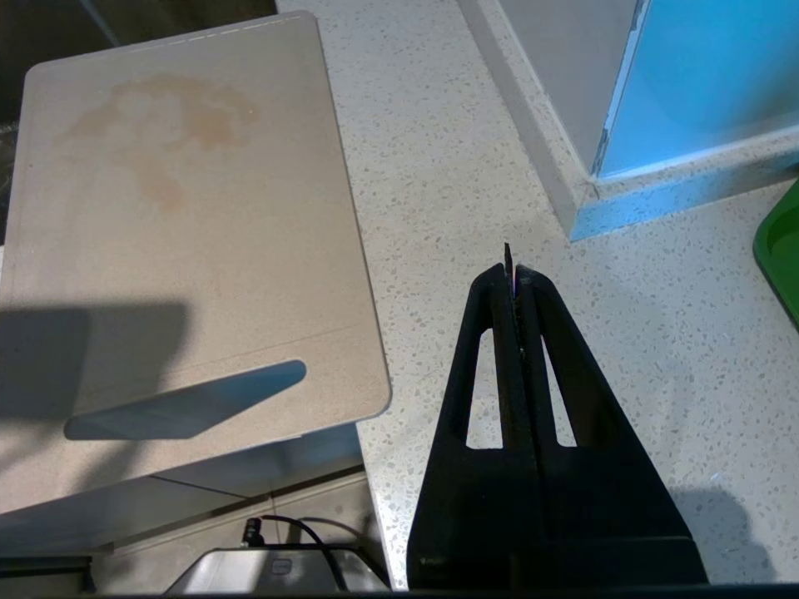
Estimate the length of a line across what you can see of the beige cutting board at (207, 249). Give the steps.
Real size ≈ 25.8 cm
Opposite edges: (0, 292), (355, 219)
Size in pixels = √((355 − 0)² + (292 − 219)²) = 362 px
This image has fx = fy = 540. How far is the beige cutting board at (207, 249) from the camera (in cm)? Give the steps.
Depth = focal length × real size / size in pixels = 540 × 25.8 / 362 = 38.5 cm
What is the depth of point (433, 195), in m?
0.399
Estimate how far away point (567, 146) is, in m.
0.356
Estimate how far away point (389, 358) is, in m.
0.350
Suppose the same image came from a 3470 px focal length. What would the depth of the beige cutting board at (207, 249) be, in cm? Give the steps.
Depth = focal length × real size / size in pixels = 3470 × 25.8 / 362 = 247.3 cm
